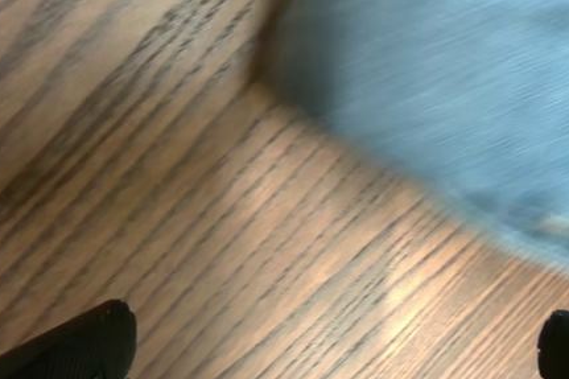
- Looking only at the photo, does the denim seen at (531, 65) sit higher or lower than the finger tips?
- higher
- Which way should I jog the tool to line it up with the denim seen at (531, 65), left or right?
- right
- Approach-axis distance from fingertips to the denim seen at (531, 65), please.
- approximately 4.0 inches
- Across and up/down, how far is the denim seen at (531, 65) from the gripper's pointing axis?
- 3.0 inches to the right / 1.4 inches up
